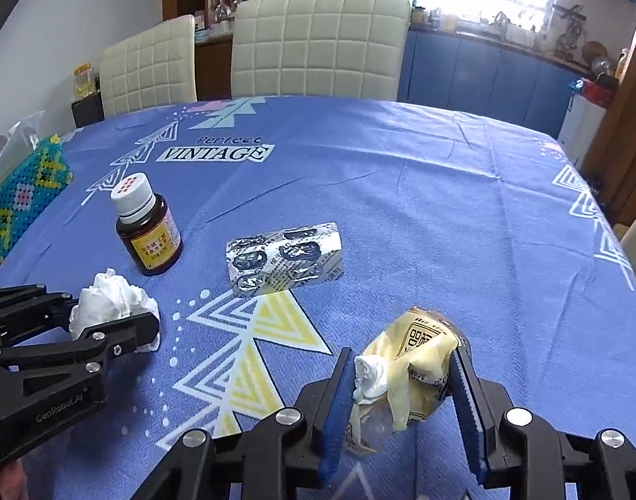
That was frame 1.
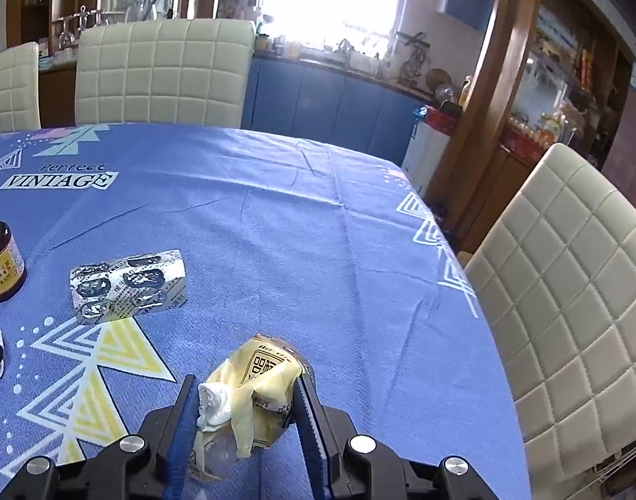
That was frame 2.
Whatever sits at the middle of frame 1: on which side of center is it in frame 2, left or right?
left
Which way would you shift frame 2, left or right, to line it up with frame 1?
right
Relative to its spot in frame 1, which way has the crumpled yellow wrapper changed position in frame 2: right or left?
left
